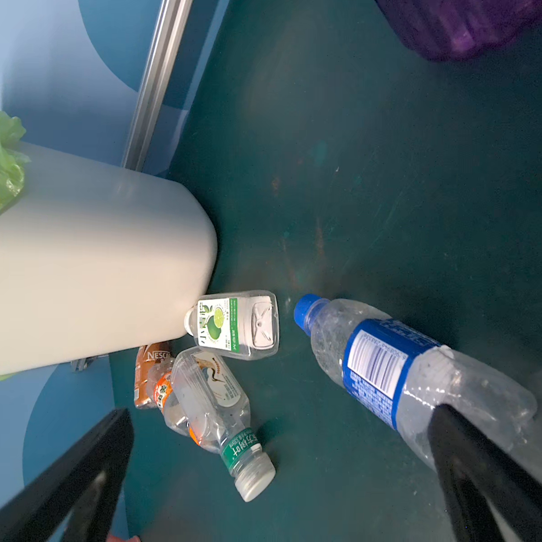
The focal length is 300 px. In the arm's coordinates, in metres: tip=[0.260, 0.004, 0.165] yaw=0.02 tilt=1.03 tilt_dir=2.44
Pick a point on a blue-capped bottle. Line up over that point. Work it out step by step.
Blue-capped bottle: pixel (398, 369)
Going straight down, the gripper lands at: (425, 370)
Error right in the image ≈ -0.014 m
Error up in the image ≈ -0.002 m
Image right, in the arm's axes = (cos(yaw), sin(yaw)) = (cos(0.02), sin(0.02)) = (1.000, 0.020)
Image up, in the arm's axes = (-sin(yaw), cos(yaw)) = (-0.020, 1.000)
Move = error right × image right + error up × image up = -0.014 × (1.000, 0.020) + (-0.002) × (-0.020, 1.000) = (-0.014, -0.002) m
Goal = tip + move = (0.260, 0.004) + (-0.014, -0.002) = (0.246, 0.002) m
Distance to move = √((-0.014)² + (-0.002)²) = 0.014 m
Lined up already (within 0.02 m)? 0.014 < 0.02, so yes
